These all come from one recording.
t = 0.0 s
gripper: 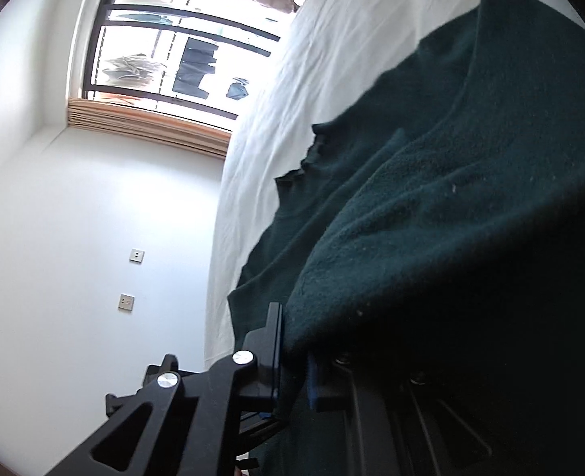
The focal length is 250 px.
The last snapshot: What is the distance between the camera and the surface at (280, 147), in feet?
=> 1.6 feet
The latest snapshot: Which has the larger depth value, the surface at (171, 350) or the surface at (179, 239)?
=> the surface at (179, 239)
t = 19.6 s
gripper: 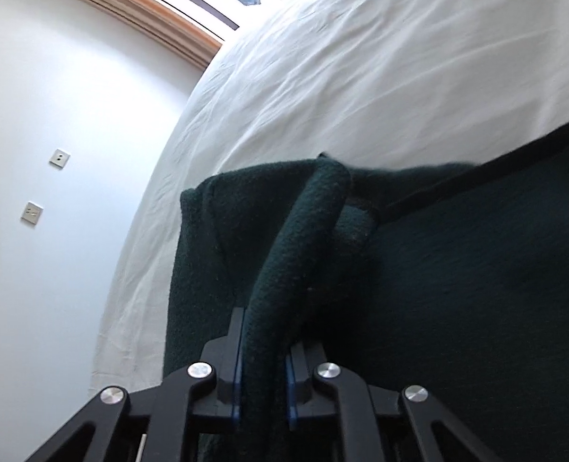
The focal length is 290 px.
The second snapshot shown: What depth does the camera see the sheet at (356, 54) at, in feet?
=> 1.0 feet
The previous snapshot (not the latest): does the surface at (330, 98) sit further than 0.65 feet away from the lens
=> yes
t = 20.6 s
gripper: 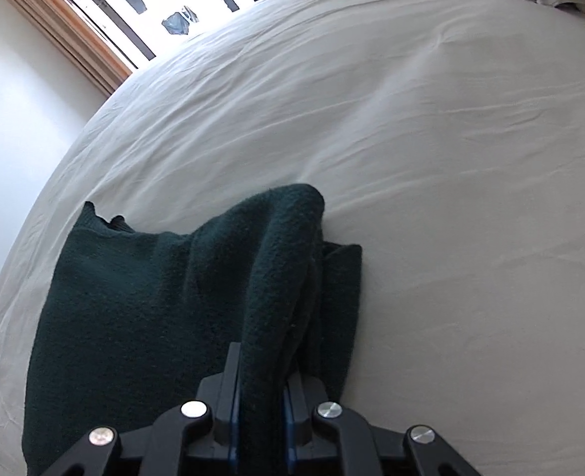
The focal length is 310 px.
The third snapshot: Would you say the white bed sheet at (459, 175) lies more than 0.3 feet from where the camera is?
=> yes
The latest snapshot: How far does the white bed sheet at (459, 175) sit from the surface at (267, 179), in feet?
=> 0.5 feet
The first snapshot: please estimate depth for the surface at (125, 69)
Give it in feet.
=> 6.2 feet
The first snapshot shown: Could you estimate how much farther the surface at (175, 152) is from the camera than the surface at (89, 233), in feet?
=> 2.9 feet
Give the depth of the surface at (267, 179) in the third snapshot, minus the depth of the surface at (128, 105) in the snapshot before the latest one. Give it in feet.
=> -4.5 feet
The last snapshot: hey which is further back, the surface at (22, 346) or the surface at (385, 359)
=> the surface at (22, 346)
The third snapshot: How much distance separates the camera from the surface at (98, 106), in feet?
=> 6.3 feet
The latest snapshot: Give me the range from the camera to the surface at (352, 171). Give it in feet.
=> 0.8 feet
